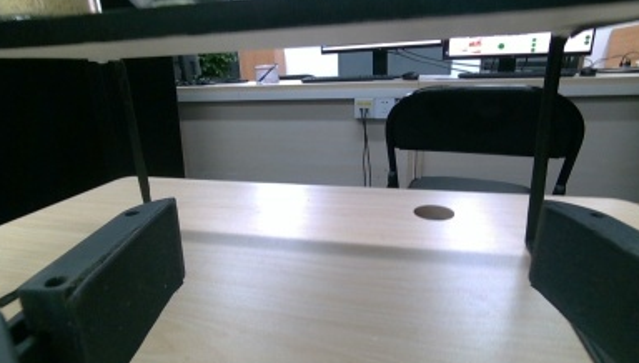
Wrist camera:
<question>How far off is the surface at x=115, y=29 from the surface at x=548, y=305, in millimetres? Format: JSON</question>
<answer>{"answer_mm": 349}</answer>
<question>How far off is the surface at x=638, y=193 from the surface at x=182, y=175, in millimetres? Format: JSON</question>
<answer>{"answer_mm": 1809}</answer>
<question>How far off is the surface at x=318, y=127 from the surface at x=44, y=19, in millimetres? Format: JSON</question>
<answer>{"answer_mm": 1419}</answer>
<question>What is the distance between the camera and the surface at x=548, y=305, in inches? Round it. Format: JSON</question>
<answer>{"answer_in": 11}</answer>
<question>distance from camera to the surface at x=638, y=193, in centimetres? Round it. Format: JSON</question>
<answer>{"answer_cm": 138}</answer>
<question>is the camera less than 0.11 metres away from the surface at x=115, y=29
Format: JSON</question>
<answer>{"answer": false}</answer>
